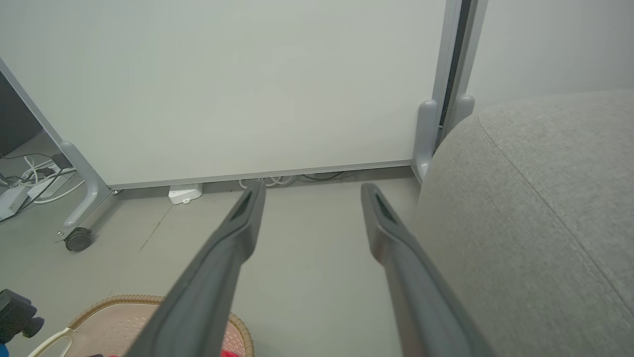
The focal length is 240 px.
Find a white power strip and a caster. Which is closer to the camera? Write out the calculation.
White power strip: pixel (184, 193), depth: about 73.7 cm
Caster: pixel (79, 240), depth: about 63.2 cm
Compare the depths: 63.2 < 73.7
Closer: caster
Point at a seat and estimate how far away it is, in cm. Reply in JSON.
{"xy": [535, 199], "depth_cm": 18.2}
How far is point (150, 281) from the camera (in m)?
0.543
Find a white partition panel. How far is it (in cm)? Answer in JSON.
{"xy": [222, 89], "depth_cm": 53.8}
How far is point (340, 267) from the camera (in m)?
0.519
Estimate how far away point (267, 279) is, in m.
0.517
